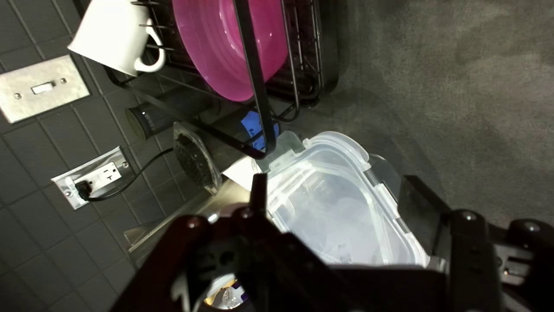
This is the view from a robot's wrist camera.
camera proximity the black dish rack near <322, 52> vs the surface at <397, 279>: The surface at <397, 279>
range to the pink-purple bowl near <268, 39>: 27.7 cm
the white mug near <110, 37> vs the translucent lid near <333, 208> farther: The white mug
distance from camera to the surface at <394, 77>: 27.4 cm
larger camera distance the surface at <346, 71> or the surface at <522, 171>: The surface at <346, 71>
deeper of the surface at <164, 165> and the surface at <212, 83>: The surface at <164, 165>
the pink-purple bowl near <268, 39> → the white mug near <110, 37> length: 26.7 cm
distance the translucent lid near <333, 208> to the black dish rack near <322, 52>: 15.7 cm
